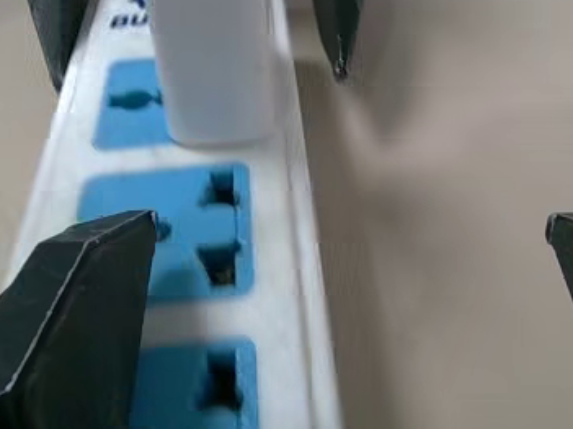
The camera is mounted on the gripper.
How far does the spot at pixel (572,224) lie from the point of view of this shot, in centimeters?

Around 9.7 cm

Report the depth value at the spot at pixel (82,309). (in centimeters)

Around 7.1 cm

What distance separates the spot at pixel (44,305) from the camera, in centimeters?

Around 6.7 cm

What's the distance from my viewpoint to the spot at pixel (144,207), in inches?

Around 4.8 in

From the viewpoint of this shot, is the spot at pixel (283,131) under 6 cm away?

No

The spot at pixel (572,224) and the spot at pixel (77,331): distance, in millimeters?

Around 72 mm

